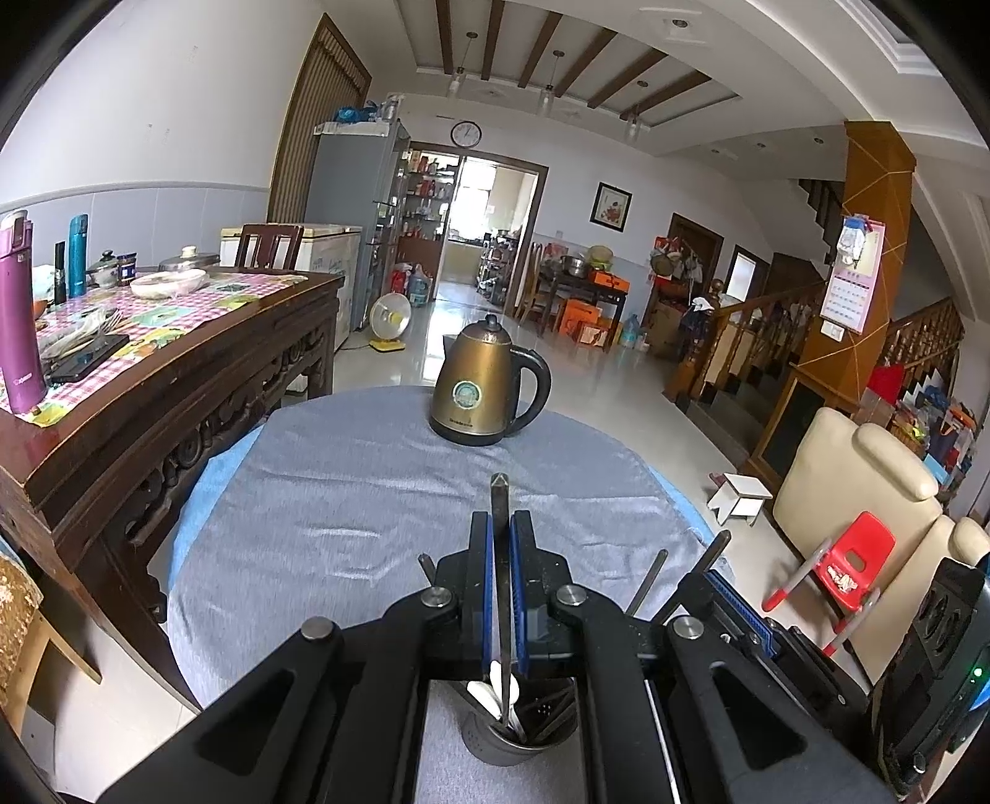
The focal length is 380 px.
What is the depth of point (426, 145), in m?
3.673
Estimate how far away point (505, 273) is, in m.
4.821
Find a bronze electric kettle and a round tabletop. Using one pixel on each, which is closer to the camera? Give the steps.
Bronze electric kettle: at (489, 390), depth: about 67.9 cm
Round tabletop: at (347, 495), depth: about 51.9 cm
Compare the depths: 51.9 < 67.9
Closer to the camera: round tabletop
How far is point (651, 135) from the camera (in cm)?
315.3
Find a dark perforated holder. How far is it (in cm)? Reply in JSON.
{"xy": [505, 739], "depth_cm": 19.7}
